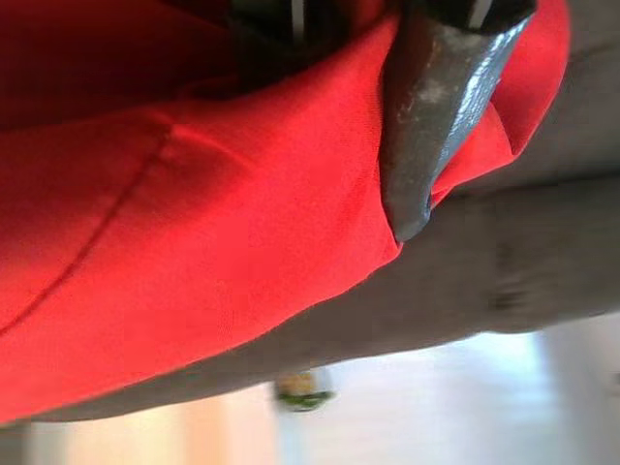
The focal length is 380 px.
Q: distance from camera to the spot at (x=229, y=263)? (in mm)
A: 60 mm from the camera.
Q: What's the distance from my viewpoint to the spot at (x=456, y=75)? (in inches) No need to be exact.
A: 2 in or so.
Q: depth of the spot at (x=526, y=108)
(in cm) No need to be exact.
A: About 9 cm from the camera.
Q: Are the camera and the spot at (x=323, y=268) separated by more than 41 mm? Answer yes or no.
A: Yes
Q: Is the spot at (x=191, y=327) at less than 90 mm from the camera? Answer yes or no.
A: Yes
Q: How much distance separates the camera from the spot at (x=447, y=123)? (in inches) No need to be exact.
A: Roughly 2 in from the viewpoint.
